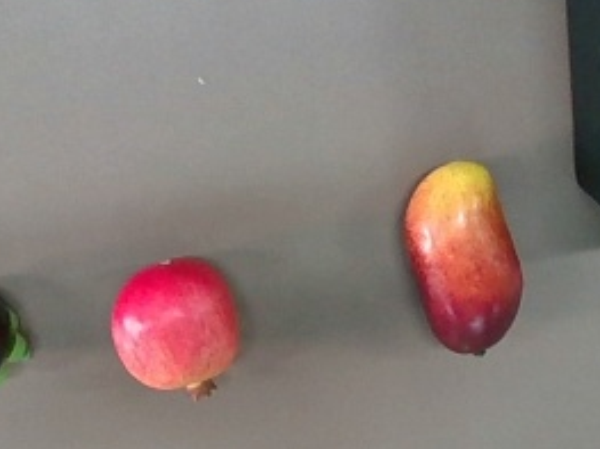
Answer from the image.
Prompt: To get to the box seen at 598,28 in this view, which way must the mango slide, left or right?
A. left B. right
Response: B

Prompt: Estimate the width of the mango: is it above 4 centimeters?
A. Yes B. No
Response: A

